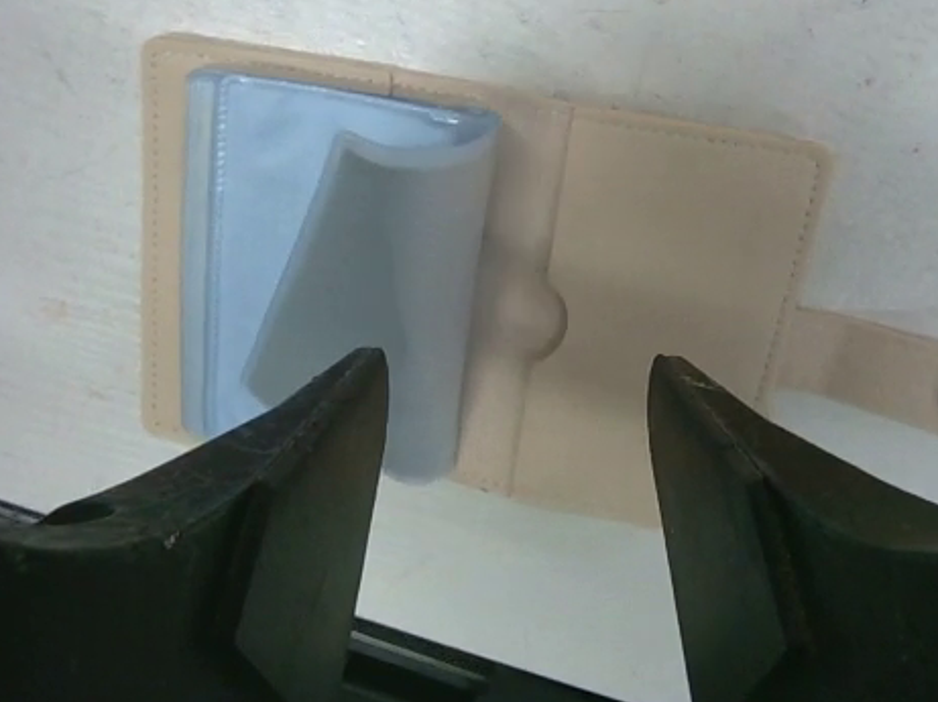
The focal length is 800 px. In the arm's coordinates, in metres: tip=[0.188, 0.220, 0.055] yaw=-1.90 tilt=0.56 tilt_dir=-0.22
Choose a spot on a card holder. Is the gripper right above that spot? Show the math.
Card holder: pixel (646, 237)
Where the gripper would land: (532, 281)
Offset right in the image ~ 0.028 m
Offset up in the image ~ 0.012 m
Image right, in the arm's axes = (cos(yaw), sin(yaw)) = (cos(-1.90), sin(-1.90)) = (-0.323, -0.946)
Image up, in the arm's axes = (-sin(yaw), cos(yaw)) = (0.946, -0.323)
Move = offset right * image right + offset up * image up = 0.028 * (-0.323, -0.946) + 0.012 * (0.946, -0.323) = (0.002, -0.030) m
Target = tip + move = (0.188, 0.220) + (0.002, -0.030) = (0.190, 0.190) m
Length of the move = sqrt(0.002**2 + (-0.030)**2) = 0.030 m
Lined up (within 0.02 m)? 0.030 >= 0.02, so no
